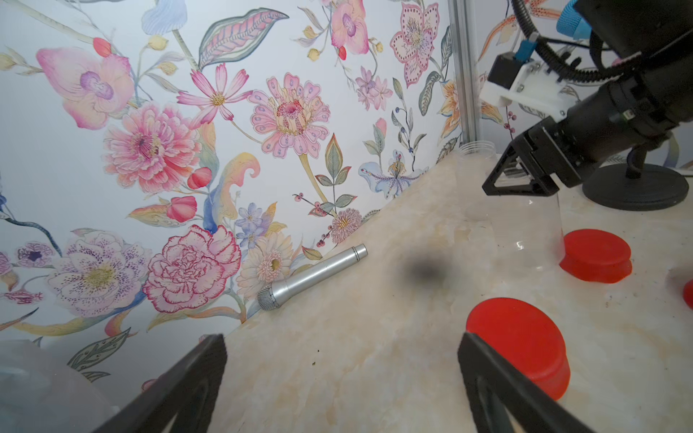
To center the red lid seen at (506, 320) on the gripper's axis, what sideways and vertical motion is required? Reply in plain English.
The alignment correction needed for the red lid seen at (506, 320) in the tool frame is 13 cm to the right and 8 cm down.
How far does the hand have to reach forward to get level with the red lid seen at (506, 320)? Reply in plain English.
8 cm ahead.
